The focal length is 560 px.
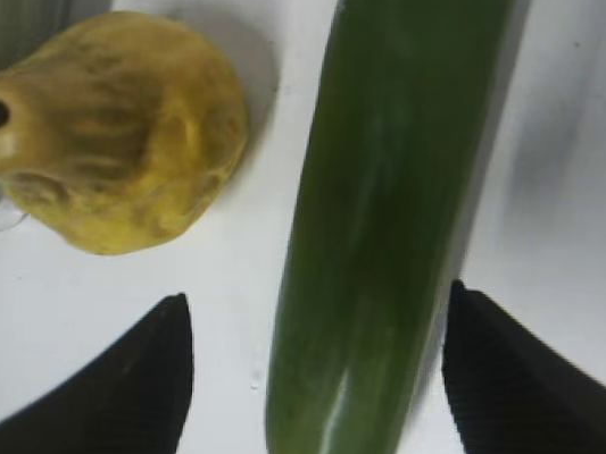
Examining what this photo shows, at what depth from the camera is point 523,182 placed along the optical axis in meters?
0.15

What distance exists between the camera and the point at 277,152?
0.18m

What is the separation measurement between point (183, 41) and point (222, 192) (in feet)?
0.19

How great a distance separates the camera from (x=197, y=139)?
153 millimetres

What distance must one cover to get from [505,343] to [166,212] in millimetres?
103

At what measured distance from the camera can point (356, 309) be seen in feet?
0.44

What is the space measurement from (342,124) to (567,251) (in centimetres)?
7.2

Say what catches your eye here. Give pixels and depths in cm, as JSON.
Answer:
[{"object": "cucumber", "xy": [396, 220], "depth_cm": 13.0}]

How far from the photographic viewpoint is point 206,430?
21.3 centimetres

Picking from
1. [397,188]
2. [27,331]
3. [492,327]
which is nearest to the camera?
[492,327]

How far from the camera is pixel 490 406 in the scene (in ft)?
0.31

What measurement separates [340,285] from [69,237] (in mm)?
82

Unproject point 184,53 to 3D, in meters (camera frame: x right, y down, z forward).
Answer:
(-0.032, -0.048, 0.153)

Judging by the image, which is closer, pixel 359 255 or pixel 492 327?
pixel 492 327

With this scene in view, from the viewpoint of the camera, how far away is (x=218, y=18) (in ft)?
0.62

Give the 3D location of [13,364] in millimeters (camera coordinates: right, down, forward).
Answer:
(-128, 61, 256)

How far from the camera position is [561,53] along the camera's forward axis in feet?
0.47

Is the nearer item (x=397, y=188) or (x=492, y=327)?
(x=492, y=327)
